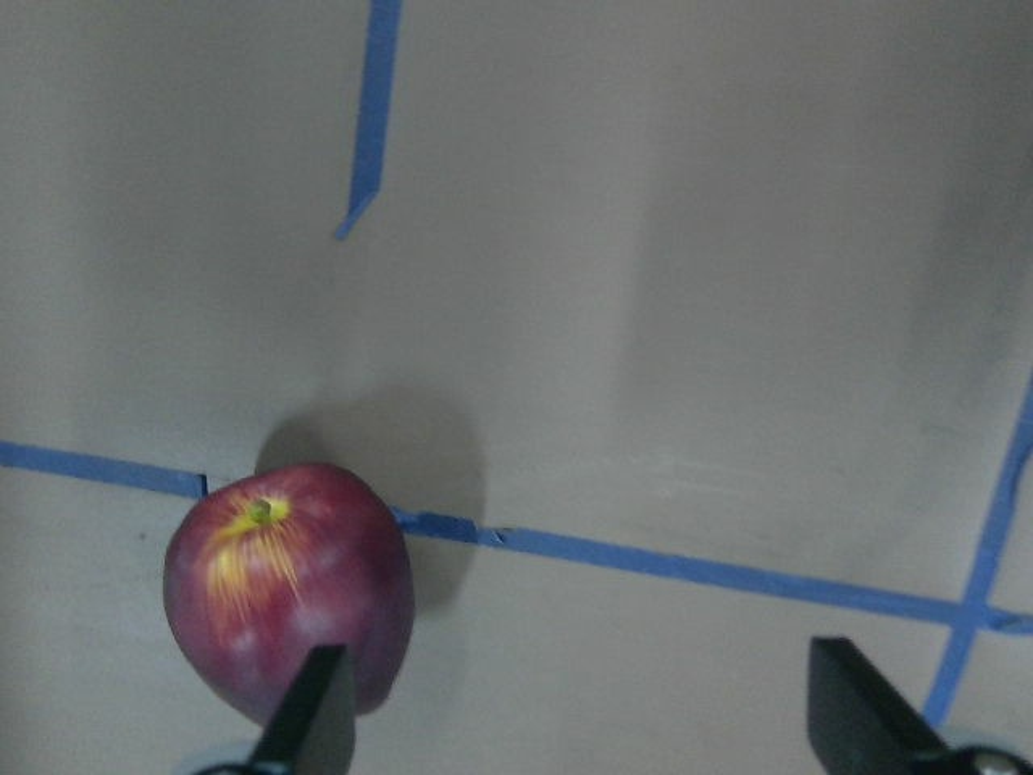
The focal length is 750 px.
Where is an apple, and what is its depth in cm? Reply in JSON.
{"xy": [284, 564], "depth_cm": 21.9}
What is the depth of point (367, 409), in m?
0.271
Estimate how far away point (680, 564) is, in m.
0.281
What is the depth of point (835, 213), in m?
0.249
